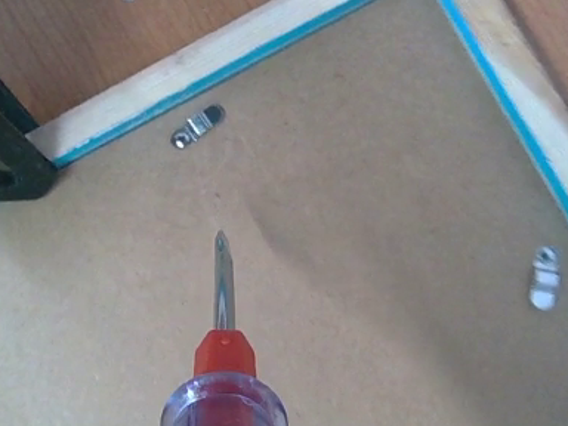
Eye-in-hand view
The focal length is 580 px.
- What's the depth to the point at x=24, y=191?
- 8.4 inches, roughly.
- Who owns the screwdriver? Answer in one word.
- Unknown
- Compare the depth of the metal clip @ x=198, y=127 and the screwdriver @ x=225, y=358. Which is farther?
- The metal clip, I'd say.
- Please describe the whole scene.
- A screwdriver with a red and clear purplish handle points up from the bottom of the view over a flat brown board. Two small metal clips are on the board, which is bordered by pale wooden strips with blue edges. Reddish-brown wood shows beyond the strips, and a dark object sits at the left edge.
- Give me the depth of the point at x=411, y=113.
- The depth is 9.1 inches.
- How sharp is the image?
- Somewhat soft and grainy
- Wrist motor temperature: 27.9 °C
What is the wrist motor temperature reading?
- 27.9 °C
